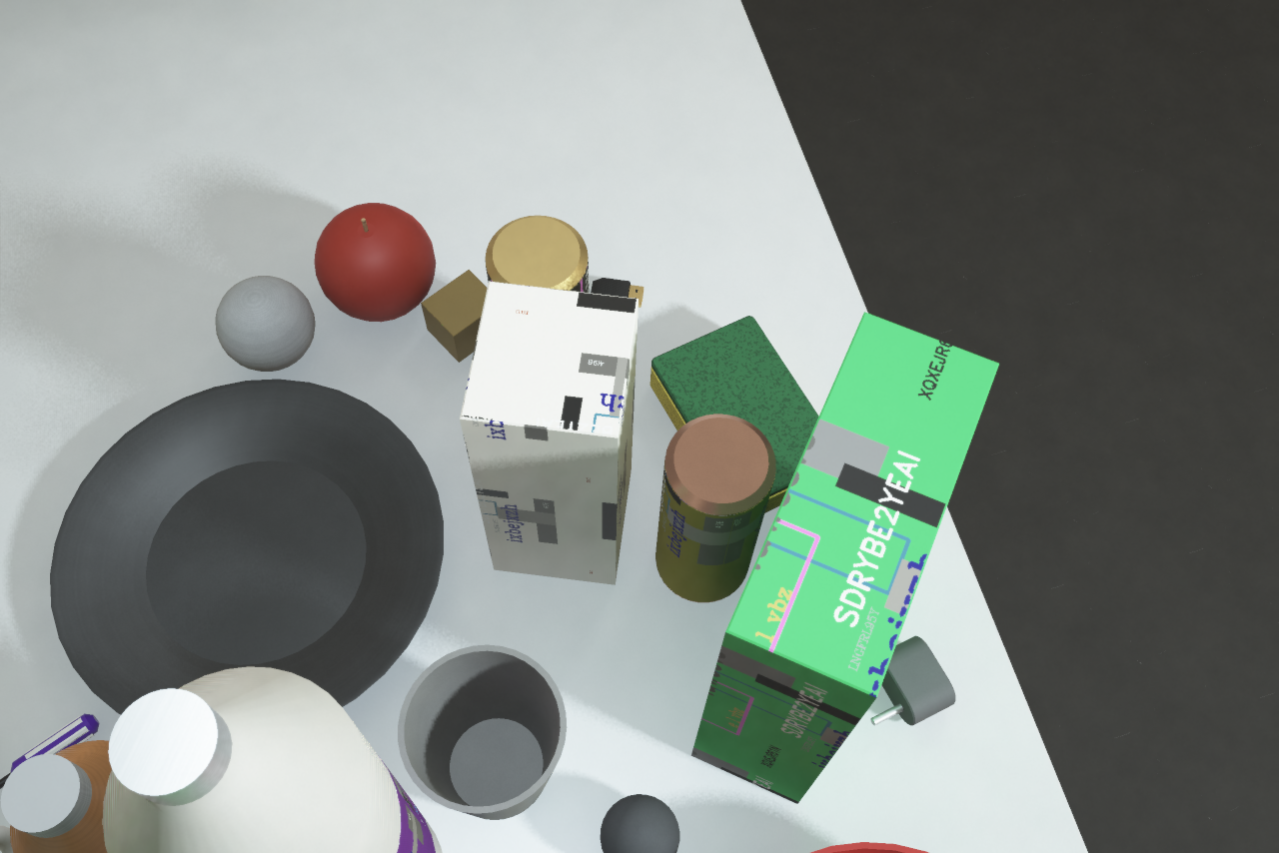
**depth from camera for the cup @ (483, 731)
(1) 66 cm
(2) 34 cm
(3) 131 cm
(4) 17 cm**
1

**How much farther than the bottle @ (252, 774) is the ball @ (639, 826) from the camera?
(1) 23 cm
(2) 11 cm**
1

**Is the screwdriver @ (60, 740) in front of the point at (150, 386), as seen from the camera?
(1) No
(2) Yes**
2

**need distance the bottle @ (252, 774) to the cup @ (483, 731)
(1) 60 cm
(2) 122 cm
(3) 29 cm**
3

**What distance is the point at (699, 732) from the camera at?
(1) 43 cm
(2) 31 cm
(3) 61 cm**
3

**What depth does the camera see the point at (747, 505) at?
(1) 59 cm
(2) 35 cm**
1

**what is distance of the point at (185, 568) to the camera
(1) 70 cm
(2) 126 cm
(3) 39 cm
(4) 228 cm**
1

